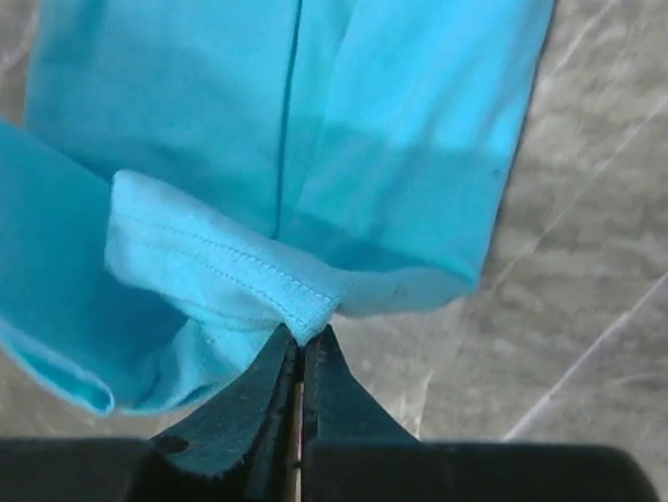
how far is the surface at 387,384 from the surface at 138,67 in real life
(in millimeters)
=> 172 mm.
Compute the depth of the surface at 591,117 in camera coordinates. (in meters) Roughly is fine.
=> 0.20 m.
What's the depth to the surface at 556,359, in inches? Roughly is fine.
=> 9 in.
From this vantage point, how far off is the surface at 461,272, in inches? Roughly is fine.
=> 9 in.
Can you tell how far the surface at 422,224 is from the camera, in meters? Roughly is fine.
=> 0.22 m.
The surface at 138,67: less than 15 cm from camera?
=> Nope.
